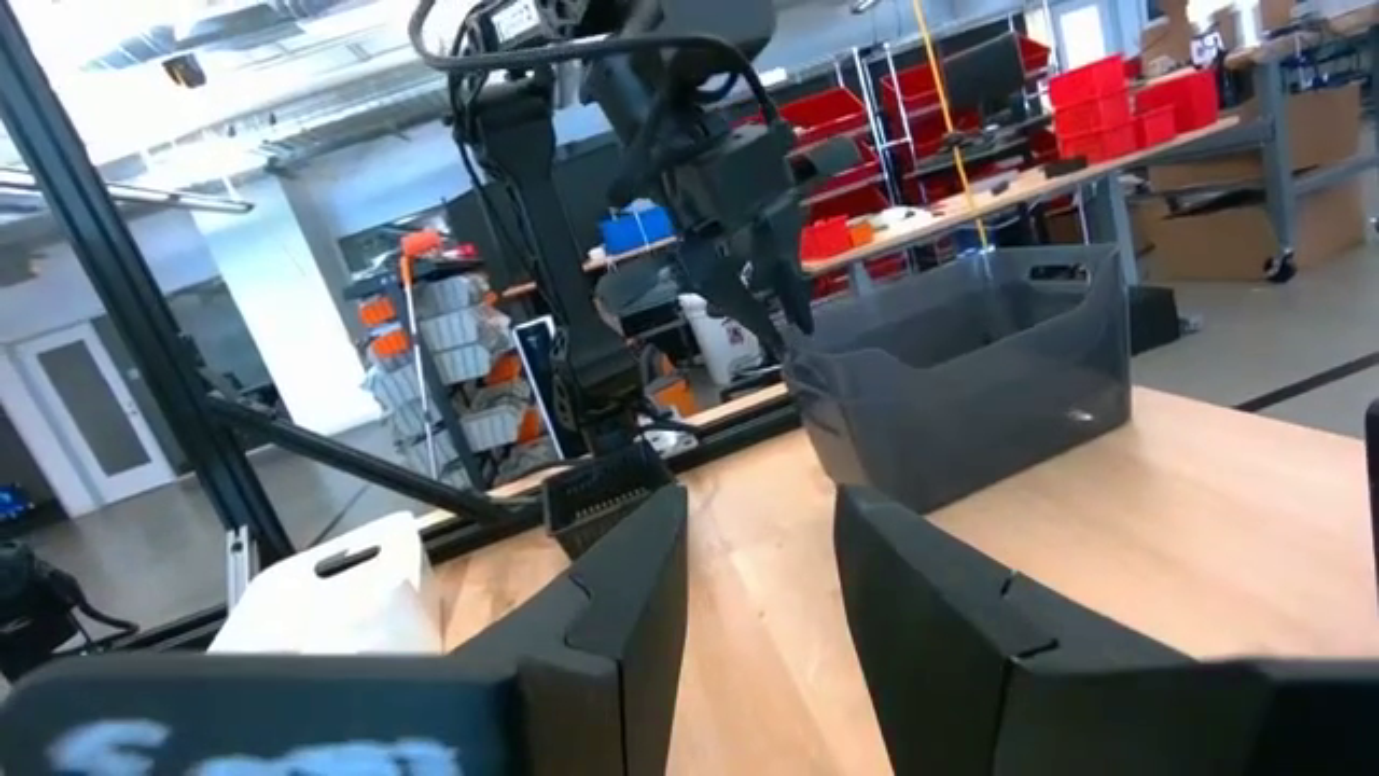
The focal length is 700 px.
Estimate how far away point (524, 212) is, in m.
0.634
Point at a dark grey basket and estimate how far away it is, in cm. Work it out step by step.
Pixel: (959, 369)
Edge pixels: (807, 430), (1128, 323)
Size in the image = √((1128 − 807)² + (430 − 323)²) = 338 px
Real size ≈ 21.4 cm
Depth = focal length × real size ÷ size in the image = 700 × 21.4 ÷ 338 = 44.3 cm
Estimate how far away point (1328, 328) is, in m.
2.224
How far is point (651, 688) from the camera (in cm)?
7.0
